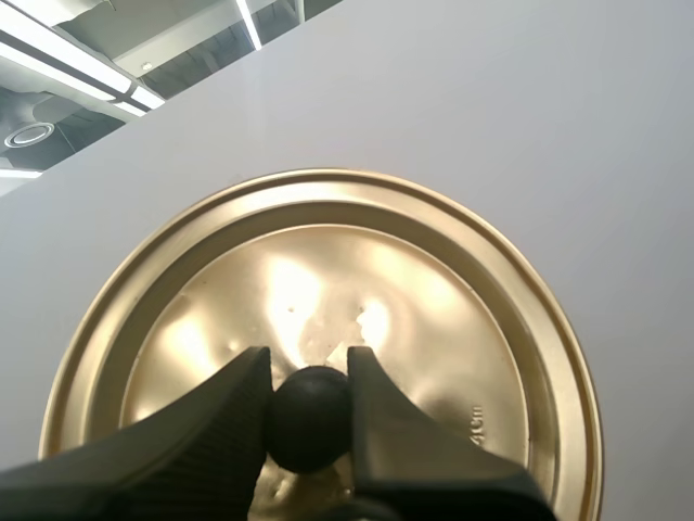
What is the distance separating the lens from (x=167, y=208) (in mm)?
231

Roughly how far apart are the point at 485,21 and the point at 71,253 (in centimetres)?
28.0

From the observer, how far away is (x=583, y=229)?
0.692 ft

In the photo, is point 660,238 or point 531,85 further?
point 531,85

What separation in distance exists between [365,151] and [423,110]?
0.140 feet

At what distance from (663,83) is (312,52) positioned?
0.20 m

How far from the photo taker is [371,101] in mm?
247

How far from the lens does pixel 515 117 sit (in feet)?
0.78

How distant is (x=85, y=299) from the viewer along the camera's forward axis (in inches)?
8.56

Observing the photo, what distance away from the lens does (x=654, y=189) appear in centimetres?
21.5

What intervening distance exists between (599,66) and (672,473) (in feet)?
0.70

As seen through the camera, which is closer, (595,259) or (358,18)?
(595,259)

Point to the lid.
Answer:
(445,315)

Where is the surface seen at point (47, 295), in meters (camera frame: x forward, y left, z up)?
(0.220, 0.162, -0.020)

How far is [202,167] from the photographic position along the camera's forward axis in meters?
0.24

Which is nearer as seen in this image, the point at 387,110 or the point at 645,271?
the point at 645,271

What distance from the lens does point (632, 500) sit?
6.68 inches

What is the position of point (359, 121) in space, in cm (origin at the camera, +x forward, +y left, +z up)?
(24.3, -0.3, 7.9)
